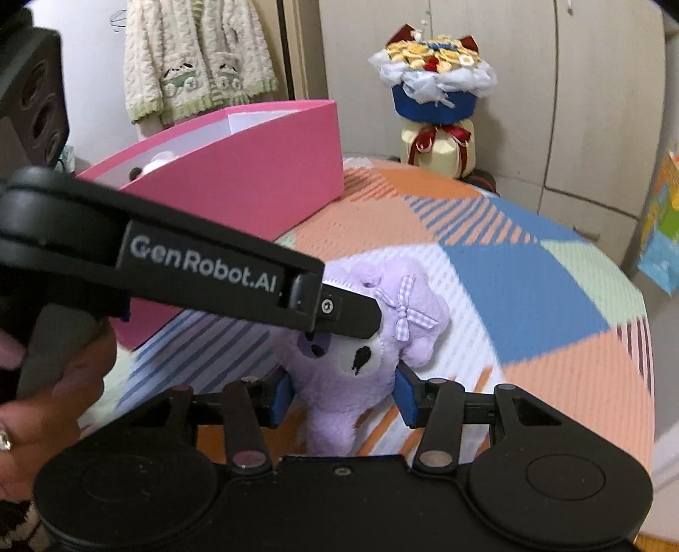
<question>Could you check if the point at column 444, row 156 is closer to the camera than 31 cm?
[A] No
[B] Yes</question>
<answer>A</answer>
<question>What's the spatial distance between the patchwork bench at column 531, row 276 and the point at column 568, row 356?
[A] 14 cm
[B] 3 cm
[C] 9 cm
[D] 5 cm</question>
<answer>C</answer>
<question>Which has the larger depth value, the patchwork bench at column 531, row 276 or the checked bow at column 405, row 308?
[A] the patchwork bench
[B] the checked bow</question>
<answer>A</answer>
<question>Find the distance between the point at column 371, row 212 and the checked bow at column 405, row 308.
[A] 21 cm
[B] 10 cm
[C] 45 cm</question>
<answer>A</answer>
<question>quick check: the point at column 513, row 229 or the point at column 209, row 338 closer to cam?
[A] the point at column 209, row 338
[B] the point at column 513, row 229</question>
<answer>A</answer>
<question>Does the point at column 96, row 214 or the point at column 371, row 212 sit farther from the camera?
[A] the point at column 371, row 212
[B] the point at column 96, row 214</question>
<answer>A</answer>
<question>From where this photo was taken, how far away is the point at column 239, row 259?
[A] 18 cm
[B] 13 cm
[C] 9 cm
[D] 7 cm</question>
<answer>D</answer>
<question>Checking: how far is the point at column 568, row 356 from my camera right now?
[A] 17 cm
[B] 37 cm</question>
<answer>A</answer>
